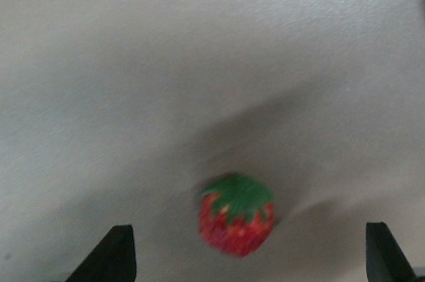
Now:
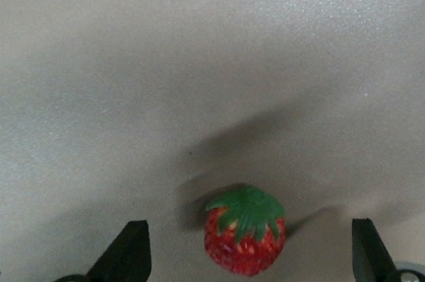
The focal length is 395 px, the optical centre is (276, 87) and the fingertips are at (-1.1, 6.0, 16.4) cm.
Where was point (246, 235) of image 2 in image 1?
[236, 219]
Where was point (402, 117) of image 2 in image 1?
[381, 110]
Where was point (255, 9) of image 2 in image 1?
[244, 11]
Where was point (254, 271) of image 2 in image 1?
[244, 251]
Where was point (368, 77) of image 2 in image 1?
[350, 73]
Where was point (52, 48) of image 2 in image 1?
[56, 47]
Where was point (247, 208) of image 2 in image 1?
[237, 194]
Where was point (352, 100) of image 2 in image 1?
[335, 95]
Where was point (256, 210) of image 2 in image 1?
[246, 196]
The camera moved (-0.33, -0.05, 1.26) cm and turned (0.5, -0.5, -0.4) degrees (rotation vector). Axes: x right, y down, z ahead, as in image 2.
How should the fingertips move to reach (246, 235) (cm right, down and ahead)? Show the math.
Same point in image 1: (236, 219)
Lens distortion: small
Without the rotation = (236, 219) rotated by (-0.5, 0.5, 0.4) degrees = (238, 222)
Disparity in y = 222 - 235 = -13 px
Pixels from centre = 222 - 87 = 135 px
Depth = (focal length * move down - pixels from centre * move ahead) / disparity = (395 * (-0.05) - 135 * 1.26) / (-13) = (-19.75 - 170.1) / (-13) = -189.85 / (-13) = 14.6 cm
Right of the camera = (x - centre x) * depth / focal length = (246 - 276) * 14.6 / 395 = -1.1 cm
Down from the camera = (y - centre y) * depth / focal length = (235 - 87) * 14.6 / 395 = 5.5 cm
From the fingertips = (right, down, depth) - fingertips = (-1.1, 5.5, 14.6) - (-1.1, 6.0, 16.4) = (0.0, -0.5, -1.8) cm
Is that point where the fingertips would close? yes
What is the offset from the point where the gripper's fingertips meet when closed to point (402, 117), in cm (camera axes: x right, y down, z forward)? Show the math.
Same point in image 1: (381, 110)
Lens distortion: small
Without the rotation = (381, 110) rotated by (-0.5, 0.5, 0.4) degrees = (385, 114)
Disparity in x = 385 - 402 = -17 px
Pixels from centre = 385 - 276 = 109 px
Depth = (focal length * move right - pixels from centre * move ahead) / disparity = (395 * (-0.33) - 109 * 1.26) / (-17) = (-130.35 - 137.34) / (-17) = -267.69 / (-17) = 15.7 cm
Right of the camera = (x - centre x) * depth / focal length = (402 - 276) * 15.7 / 395 = 5.0 cm
Down from the camera = (y - centre y) * depth / focal length = (117 - 87) * 15.7 / 395 = 1.2 cm
From the fingertips = (right, down, depth) - fingertips = (5.0, 1.2, 15.7) - (-1.1, 6.0, 16.4) = (6.1, -4.8, -0.7) cm
Is that point where the fingertips would close? no
